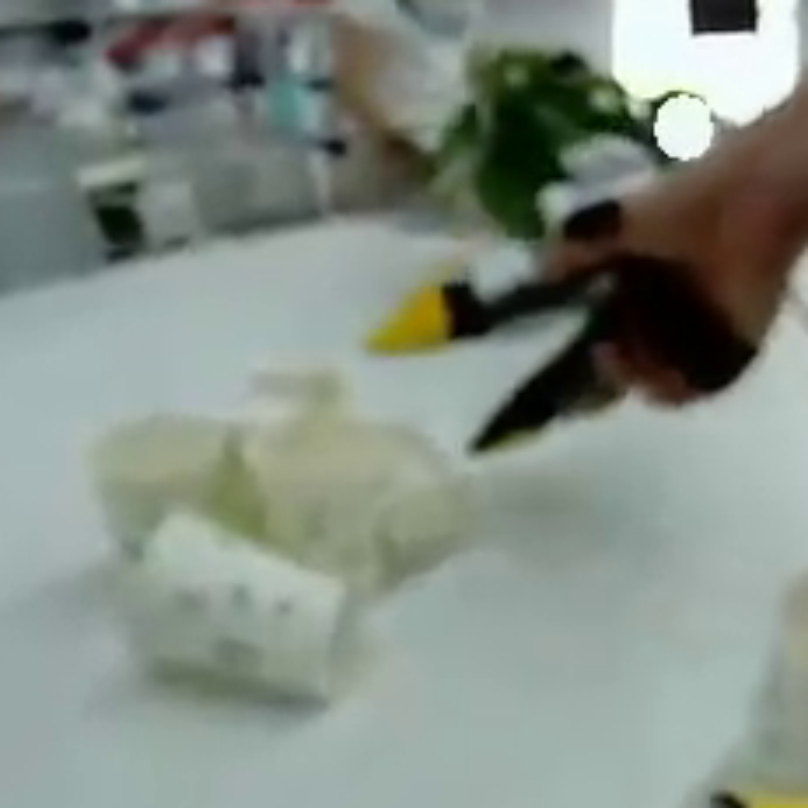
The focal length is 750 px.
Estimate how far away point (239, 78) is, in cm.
445.1
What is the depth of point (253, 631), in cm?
30.5
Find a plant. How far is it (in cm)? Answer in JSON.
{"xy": [540, 103], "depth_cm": 70.6}
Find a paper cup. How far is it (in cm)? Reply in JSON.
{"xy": [215, 606], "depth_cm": 30.7}
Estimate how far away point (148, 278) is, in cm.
105.5
